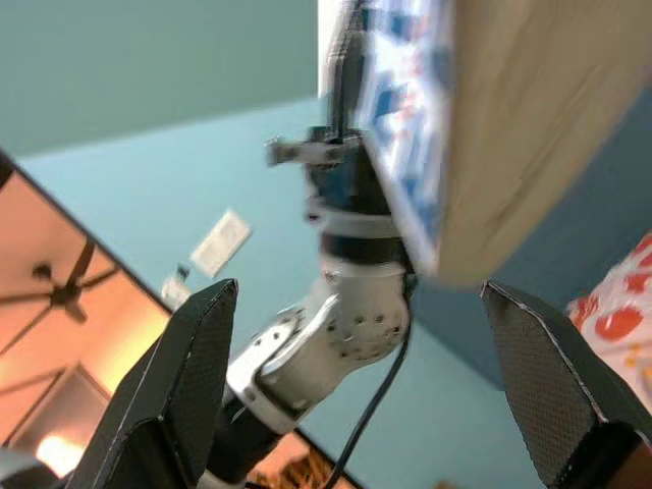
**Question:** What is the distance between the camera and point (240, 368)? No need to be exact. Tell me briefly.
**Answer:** Approximately 0.25m.

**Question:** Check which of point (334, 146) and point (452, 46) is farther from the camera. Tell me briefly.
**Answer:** Probably point (334, 146).

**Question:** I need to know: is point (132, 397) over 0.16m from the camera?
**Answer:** no

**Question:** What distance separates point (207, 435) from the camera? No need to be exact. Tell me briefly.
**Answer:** About 0.08m.

